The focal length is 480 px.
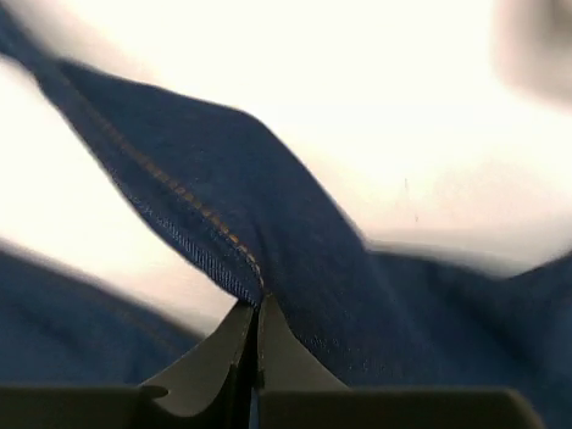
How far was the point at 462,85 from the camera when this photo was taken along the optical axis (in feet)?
1.145

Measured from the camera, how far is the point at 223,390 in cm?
7.6

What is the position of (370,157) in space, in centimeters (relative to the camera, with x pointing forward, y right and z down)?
(35.7, 6.2, -4.1)

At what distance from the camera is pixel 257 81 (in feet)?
1.180

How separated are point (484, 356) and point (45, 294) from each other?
1.137ft

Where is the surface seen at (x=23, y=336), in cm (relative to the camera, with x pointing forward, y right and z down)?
(39.0, -22.1, 10.3)

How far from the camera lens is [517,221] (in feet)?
1.153

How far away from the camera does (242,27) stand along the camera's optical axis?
358 millimetres

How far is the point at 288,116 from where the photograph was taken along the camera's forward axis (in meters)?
0.359

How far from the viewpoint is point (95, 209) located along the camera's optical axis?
1.234 ft

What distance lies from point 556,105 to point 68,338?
41.5cm

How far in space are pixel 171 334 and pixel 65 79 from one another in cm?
20.7

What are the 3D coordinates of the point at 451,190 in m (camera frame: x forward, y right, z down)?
(0.354, 0.122, -0.017)

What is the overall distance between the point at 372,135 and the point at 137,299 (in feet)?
0.731

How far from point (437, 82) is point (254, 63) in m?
0.133

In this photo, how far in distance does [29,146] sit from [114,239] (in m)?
0.099

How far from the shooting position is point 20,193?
0.380 metres

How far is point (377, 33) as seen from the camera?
351mm
